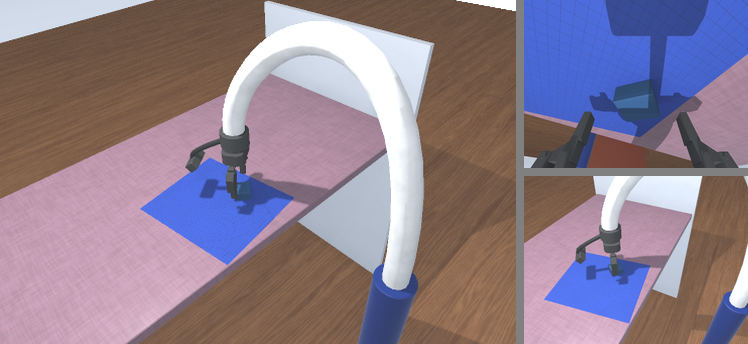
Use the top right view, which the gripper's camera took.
forward gripper travel left to the block = 1.1 centimeters.
